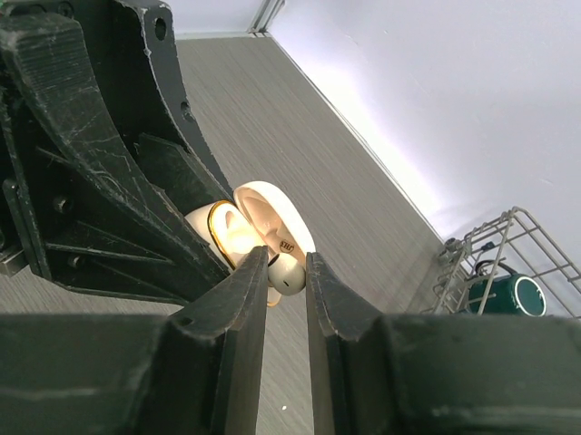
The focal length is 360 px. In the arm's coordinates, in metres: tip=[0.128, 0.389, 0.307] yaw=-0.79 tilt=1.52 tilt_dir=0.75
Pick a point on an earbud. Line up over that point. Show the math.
Earbud: pixel (287, 276)
Going straight down, the gripper lands at: (285, 259)
Offset right in the image: about 0.001 m
Offset up in the image: about -0.008 m
Image right, in the arm's axes = (cos(yaw), sin(yaw)) = (cos(-0.79), sin(-0.79)) = (0.704, -0.710)
Image up, in the arm's axes = (-sin(yaw), cos(yaw)) = (0.710, 0.704)
Move = offset right * image right + offset up * image up = 0.001 * (0.704, -0.710) + (-0.008) * (0.710, 0.704) = (-0.005, -0.006) m
Target = tip + move = (0.128, 0.389) + (-0.005, -0.006) = (0.123, 0.383) m
Distance to move = sqrt((-0.005)^2 + (-0.006)^2) = 0.008 m
Lined up before the move (within 0.02 m)? 0.008 < 0.02, so yes
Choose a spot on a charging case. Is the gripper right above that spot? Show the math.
Charging case: pixel (263, 217)
Going straight down, the gripper lands at: (285, 259)
Offset right in the image: about -0.013 m
Offset up in the image: about 0.015 m
Image right, in the arm's axes = (cos(yaw), sin(yaw)) = (cos(-0.79), sin(-0.79)) = (0.704, -0.710)
Image up, in the arm's axes = (-sin(yaw), cos(yaw)) = (0.710, 0.704)
Move = offset right * image right + offset up * image up = -0.013 * (0.704, -0.710) + 0.015 * (0.710, 0.704) = (0.001, 0.020) m
Target = tip + move = (0.128, 0.389) + (0.001, 0.020) = (0.129, 0.409) m
Distance to move = sqrt(0.001^2 + 0.020^2) = 0.02002 m
Lined up (within 0.02 m)? 0.02002 >= 0.02, so no
